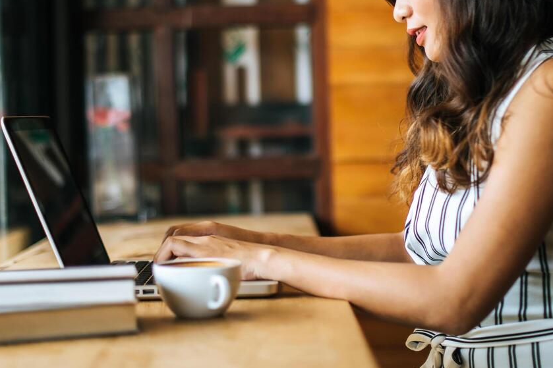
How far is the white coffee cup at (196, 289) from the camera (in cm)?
99.3
